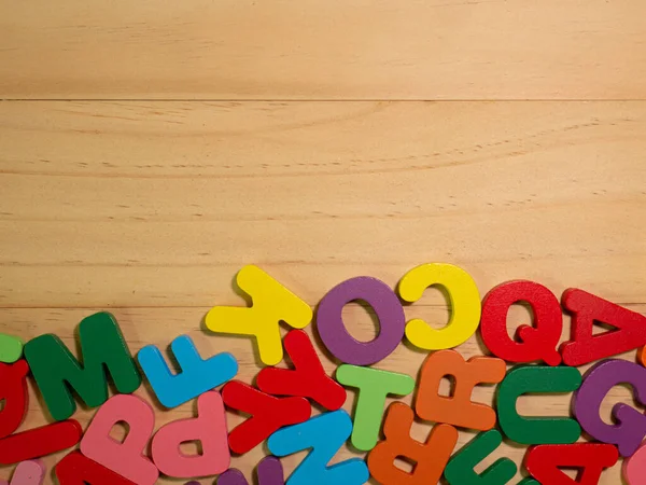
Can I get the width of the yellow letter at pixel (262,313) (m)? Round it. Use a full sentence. Measured across, the yellow letter at pixel (262,313) comes to 0.04 meters.
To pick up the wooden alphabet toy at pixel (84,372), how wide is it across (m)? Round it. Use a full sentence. In reality, the wooden alphabet toy at pixel (84,372) is 0.04 meters wide.
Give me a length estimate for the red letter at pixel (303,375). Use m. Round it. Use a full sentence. In real life, the red letter at pixel (303,375) is about 0.04 meters long.
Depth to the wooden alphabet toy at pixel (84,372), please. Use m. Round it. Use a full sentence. The wooden alphabet toy at pixel (84,372) appears at a camera distance of 0.43 meters.
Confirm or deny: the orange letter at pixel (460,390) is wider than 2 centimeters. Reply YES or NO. YES
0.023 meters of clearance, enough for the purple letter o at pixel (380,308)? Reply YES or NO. NO
